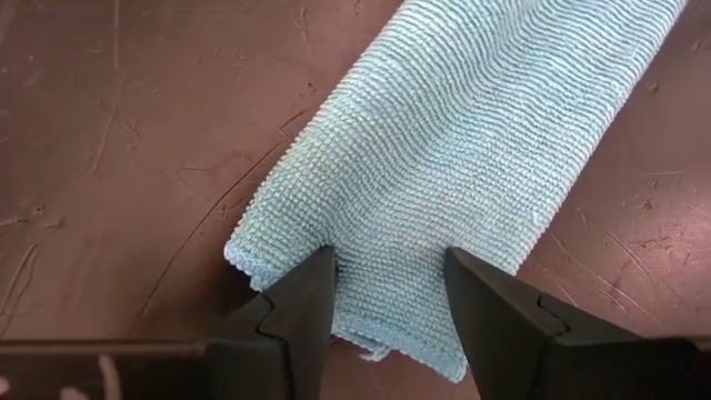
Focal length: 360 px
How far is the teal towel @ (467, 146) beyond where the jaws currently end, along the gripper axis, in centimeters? 1.6
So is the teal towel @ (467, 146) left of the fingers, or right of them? right
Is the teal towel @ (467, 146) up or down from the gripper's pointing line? up
